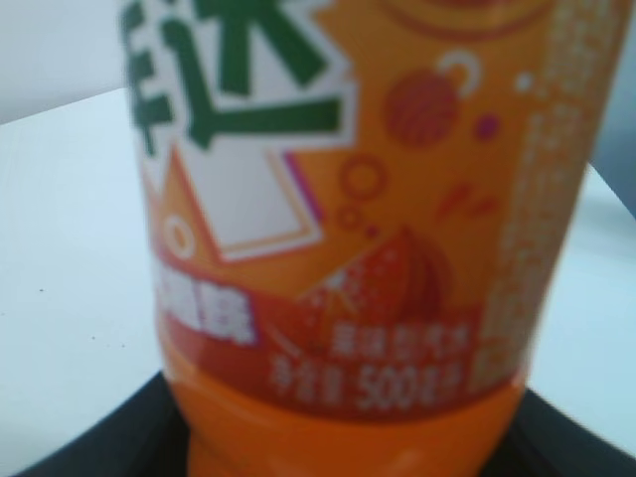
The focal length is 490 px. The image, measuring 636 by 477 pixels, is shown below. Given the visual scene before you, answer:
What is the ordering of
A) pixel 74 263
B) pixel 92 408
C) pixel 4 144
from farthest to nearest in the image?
pixel 4 144, pixel 74 263, pixel 92 408

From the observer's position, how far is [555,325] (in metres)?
0.34

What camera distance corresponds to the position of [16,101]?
1.890 feet

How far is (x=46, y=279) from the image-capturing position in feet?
1.14

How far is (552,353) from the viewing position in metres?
0.31

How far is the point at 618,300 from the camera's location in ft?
1.20

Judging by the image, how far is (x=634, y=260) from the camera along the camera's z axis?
41.0cm

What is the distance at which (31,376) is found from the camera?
27.6cm

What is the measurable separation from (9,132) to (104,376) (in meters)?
0.39

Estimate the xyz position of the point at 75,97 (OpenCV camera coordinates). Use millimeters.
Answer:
(-310, -159, 628)

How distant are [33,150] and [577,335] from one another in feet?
1.73

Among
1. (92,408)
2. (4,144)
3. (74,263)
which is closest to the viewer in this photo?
(92,408)

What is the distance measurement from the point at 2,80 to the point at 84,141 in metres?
0.12

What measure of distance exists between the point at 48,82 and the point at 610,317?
2.078ft

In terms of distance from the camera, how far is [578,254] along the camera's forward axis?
41.5cm

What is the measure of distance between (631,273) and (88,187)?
0.47 metres

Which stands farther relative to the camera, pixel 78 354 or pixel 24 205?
pixel 24 205

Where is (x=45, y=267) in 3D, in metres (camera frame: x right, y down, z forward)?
(-0.197, 0.033, 0.357)

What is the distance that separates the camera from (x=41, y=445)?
0.794 feet

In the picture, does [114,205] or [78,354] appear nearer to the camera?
[78,354]

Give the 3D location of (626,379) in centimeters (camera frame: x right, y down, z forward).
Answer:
(18.8, 9.6, 30.1)

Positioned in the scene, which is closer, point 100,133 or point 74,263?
point 74,263

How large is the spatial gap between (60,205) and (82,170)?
0.07 m
